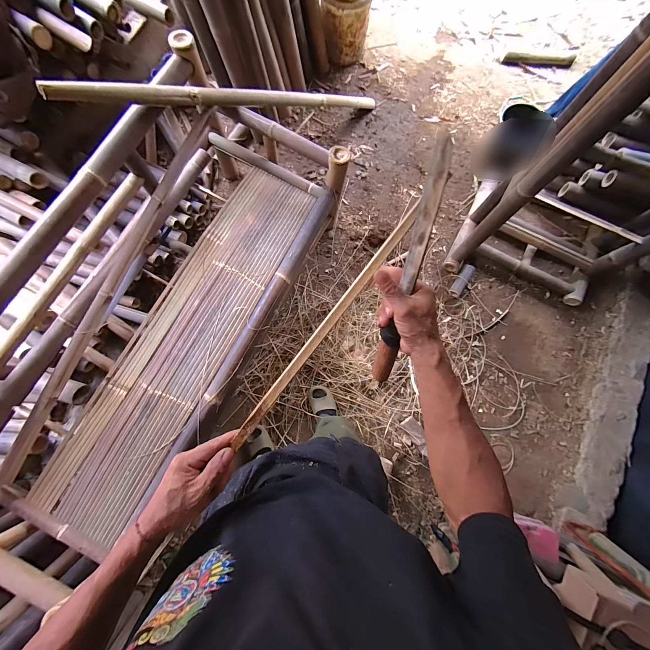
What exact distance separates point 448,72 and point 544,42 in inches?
25.81

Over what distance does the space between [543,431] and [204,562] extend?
160.2cm

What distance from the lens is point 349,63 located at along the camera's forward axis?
1671 millimetres

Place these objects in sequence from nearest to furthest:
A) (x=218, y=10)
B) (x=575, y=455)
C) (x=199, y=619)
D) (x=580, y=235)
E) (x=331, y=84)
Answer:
1. (x=199, y=619)
2. (x=218, y=10)
3. (x=575, y=455)
4. (x=580, y=235)
5. (x=331, y=84)

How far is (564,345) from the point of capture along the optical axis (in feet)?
4.68

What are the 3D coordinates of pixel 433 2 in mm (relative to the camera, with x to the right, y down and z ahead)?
(700, -2075, 1813)

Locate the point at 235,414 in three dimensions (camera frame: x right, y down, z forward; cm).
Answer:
(-41.6, 42.0, 131.6)

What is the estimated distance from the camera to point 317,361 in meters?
1.36

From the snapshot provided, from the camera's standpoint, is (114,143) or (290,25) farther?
(290,25)

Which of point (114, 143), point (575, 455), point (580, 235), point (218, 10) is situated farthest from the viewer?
point (580, 235)

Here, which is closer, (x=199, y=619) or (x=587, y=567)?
(x=199, y=619)

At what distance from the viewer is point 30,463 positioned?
1183 mm

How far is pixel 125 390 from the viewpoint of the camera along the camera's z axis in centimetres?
100.6

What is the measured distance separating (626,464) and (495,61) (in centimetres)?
230.9

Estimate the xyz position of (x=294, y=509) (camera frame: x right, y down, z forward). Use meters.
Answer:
(-0.039, 0.237, 0.362)

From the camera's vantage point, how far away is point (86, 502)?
3.085 feet

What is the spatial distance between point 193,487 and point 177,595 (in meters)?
0.10

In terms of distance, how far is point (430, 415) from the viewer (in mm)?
376

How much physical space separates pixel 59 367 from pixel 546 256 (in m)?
2.20

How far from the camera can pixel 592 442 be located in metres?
1.32

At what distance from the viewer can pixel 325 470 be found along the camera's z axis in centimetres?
46.5

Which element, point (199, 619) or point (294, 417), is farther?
point (294, 417)

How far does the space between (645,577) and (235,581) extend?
153.5 cm
